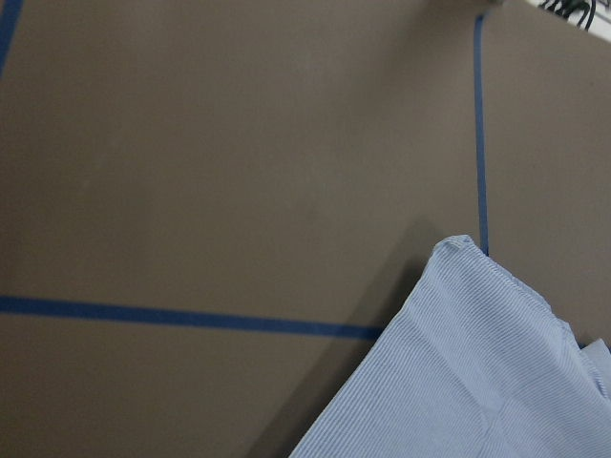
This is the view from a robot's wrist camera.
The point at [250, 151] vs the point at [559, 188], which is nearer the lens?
the point at [250, 151]
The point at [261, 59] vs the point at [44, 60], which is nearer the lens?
the point at [44, 60]
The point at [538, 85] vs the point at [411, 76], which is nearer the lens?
the point at [411, 76]
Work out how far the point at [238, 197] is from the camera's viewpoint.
12.6 in
